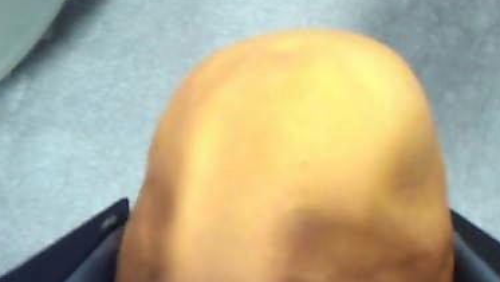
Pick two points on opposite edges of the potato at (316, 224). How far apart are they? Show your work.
Real span ≈ 5.6 cm
Edge pixels: (126, 224), (451, 224)
Span in the image = 451 − 126 = 325 px
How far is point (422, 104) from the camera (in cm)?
10.2
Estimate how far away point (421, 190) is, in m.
0.097
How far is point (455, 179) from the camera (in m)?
0.251
